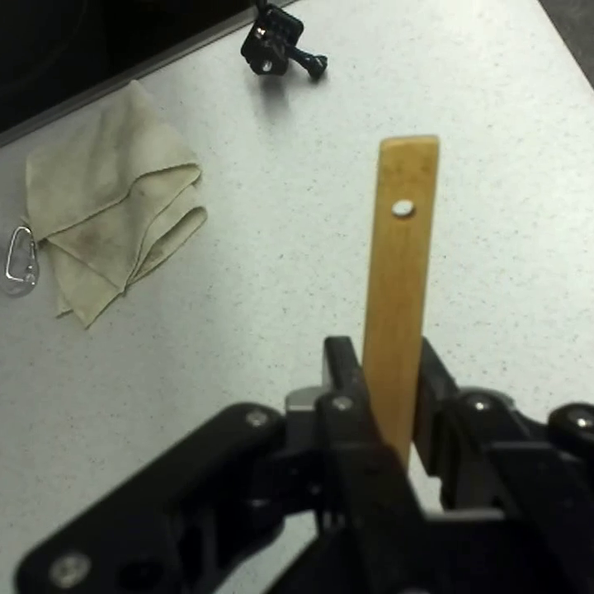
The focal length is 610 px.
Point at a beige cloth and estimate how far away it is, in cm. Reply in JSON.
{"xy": [117, 213], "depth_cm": 48.1}
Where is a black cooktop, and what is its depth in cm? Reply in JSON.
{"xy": [37, 54], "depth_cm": 62.5}
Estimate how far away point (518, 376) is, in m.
0.325
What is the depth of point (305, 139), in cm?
44.6
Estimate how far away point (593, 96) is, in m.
0.370
